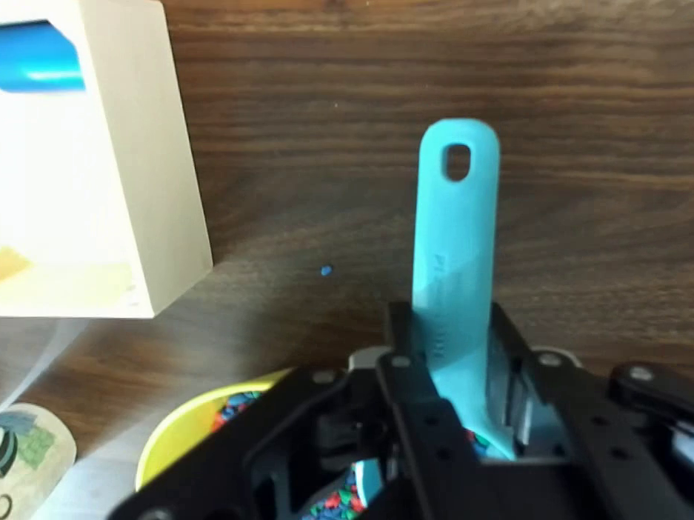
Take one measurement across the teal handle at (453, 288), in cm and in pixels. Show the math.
True size ≈ 2.2 cm
Edge pixels: (412, 290), (491, 287)
Apparent size = √((491 − 412)² + (290 − 287)²) = 79 px
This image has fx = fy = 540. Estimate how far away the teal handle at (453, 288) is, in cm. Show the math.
Depth = focal length × true size ÷ apparent size = 540 × 2.2 ÷ 79 = 15.0 cm
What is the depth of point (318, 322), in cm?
29.5
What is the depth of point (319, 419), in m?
0.110
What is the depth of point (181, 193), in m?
0.264
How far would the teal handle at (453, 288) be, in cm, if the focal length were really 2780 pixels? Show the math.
Depth = focal length × true size ÷ apparent size = 2780 × 2.2 ÷ 79 = 77.4 cm
